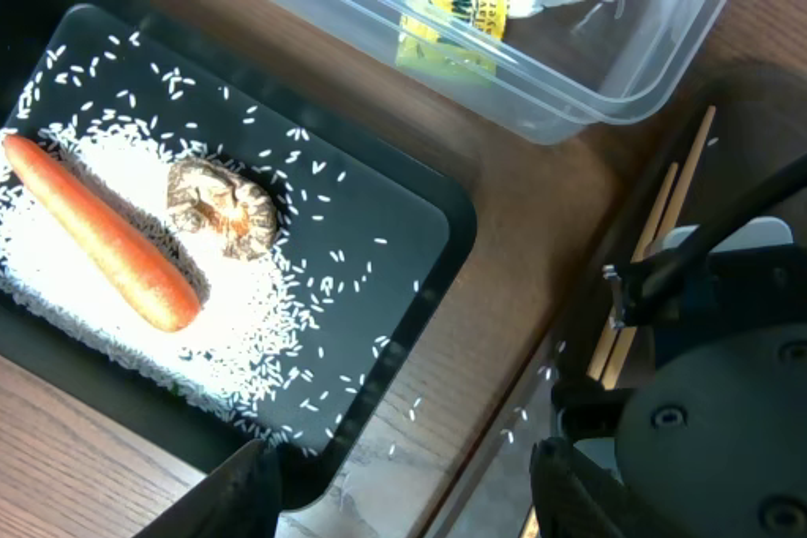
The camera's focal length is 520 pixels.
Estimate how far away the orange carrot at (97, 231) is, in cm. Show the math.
Actual size ≈ 13.8 cm
Endpoints: (5, 139), (188, 322)
Apparent size = √((188 - 5)² + (322 - 139)²) = 259 px
Distance = focal length × actual size / apparent size = 520 × 13.8 / 259 = 27.7 cm
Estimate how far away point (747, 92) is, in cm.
28.3
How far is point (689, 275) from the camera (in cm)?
16.0
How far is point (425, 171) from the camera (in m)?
0.285
